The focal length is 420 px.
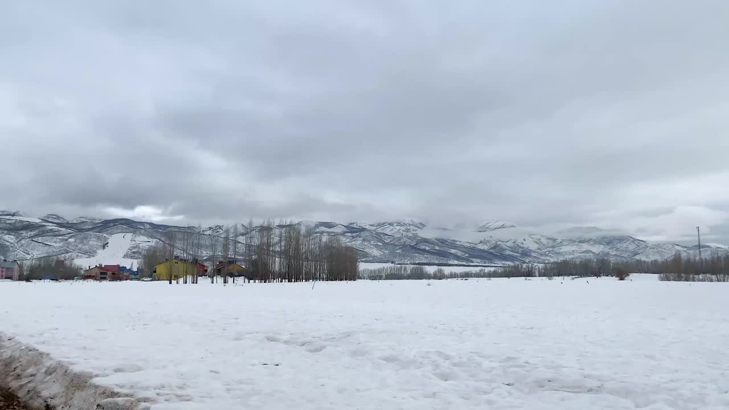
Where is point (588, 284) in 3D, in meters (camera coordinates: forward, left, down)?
(49.78, -26.37, 9.35)

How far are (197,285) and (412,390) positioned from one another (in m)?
50.5

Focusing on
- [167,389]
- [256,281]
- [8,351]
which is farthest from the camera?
[256,281]

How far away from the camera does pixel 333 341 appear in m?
9.47

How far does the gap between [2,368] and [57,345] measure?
91 centimetres

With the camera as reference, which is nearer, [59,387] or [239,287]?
[59,387]

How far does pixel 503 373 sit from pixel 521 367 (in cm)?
56

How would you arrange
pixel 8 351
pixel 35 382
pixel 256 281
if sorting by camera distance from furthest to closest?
1. pixel 256 281
2. pixel 8 351
3. pixel 35 382

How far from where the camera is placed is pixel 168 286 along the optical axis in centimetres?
4731

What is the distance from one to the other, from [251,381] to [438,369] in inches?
122

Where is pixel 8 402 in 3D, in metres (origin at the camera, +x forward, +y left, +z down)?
(6.60, 5.55, 3.08)

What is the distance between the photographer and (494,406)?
561 cm

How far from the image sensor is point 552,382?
652 cm

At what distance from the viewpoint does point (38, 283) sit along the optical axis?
51312 mm

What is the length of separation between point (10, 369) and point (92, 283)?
63.9m

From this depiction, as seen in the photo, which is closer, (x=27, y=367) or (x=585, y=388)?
(x=585, y=388)

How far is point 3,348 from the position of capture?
9.15 metres

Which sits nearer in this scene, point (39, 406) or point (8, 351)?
point (39, 406)

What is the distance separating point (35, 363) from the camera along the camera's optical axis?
311 inches

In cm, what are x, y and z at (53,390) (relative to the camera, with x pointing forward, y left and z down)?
(669, 492, 294)

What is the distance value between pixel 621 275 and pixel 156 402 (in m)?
83.4

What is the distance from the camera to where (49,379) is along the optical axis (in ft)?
23.2

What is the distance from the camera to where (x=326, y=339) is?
9.74 metres
